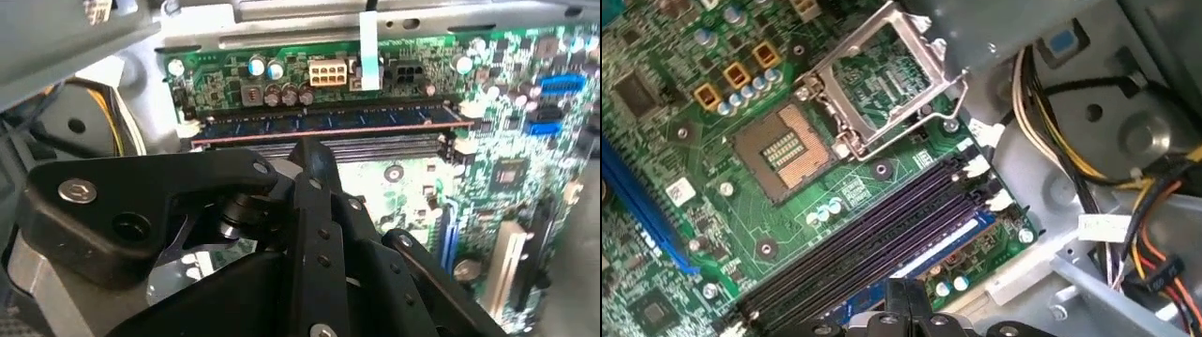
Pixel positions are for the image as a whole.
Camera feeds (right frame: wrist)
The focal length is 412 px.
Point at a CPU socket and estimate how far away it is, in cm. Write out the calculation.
Pixel: (787, 144)
Opposite edges: (761, 119), (807, 184)
Apparent size = sqrt((807 - 761)^2 + (184 - 119)^2) = 80 px
Physical size ≈ 4.1 cm
Distance = focal length * physical size / apparent size = 412 * 4.1 / 80 = 21.1 cm
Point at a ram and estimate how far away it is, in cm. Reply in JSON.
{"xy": [943, 251], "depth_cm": 19.2}
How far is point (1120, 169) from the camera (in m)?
0.230
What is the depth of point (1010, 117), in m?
0.217
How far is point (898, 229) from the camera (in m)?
0.215
